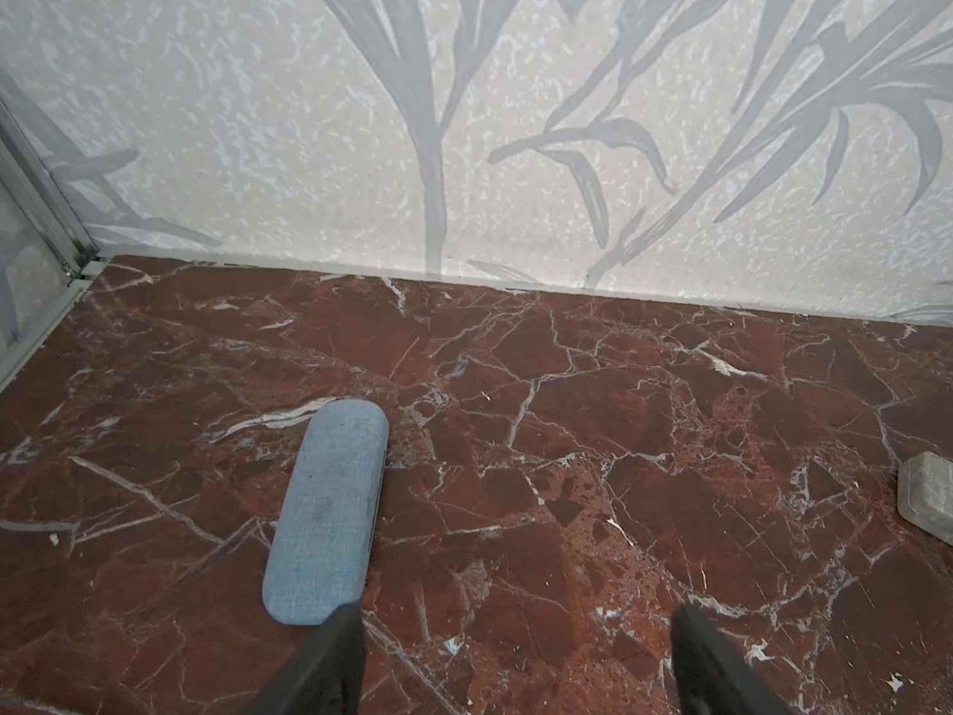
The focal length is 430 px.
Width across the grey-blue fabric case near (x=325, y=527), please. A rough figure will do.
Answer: about 6 cm
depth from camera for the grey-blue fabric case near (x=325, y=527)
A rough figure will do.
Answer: about 29 cm
